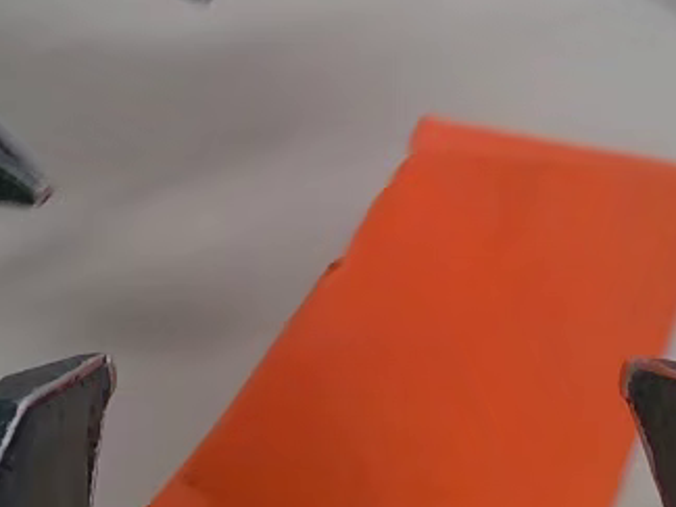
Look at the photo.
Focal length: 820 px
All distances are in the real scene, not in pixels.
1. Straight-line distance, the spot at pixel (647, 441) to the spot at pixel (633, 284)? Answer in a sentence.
The distance from the spot at pixel (647, 441) to the spot at pixel (633, 284) is 8.1 cm.
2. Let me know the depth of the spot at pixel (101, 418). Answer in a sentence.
From the lens, the spot at pixel (101, 418) is about 10.3 cm away.
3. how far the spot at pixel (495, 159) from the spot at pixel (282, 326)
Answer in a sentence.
Measured point to point, the spot at pixel (495, 159) and the spot at pixel (282, 326) are 7.1 cm apart.
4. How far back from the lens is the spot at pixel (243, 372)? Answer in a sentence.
In this image, the depth of the spot at pixel (243, 372) is roughly 16.6 cm.
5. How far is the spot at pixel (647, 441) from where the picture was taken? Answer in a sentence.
Relative to the camera, the spot at pixel (647, 441) sits at a depth of 10.3 cm.
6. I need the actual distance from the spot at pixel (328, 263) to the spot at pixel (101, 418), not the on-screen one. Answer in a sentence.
The estimated distance from the spot at pixel (101, 418) to the spot at pixel (328, 263) is 9.0 cm.
